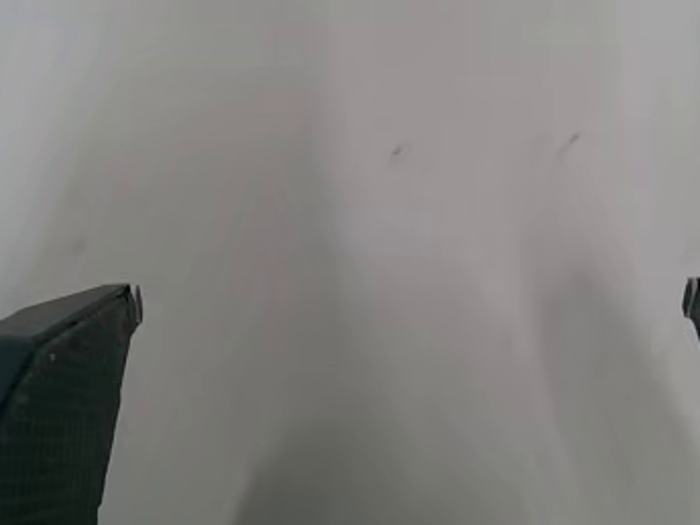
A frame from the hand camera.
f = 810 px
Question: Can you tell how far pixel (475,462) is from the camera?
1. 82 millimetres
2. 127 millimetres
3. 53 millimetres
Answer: 2

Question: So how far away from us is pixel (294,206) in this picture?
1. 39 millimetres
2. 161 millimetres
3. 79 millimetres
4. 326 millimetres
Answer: 2

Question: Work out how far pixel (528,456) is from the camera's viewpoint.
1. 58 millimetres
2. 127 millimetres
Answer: 2

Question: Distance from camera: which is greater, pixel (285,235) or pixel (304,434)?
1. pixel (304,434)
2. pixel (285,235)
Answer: 2

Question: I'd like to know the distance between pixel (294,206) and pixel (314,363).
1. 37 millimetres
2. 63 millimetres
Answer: 1

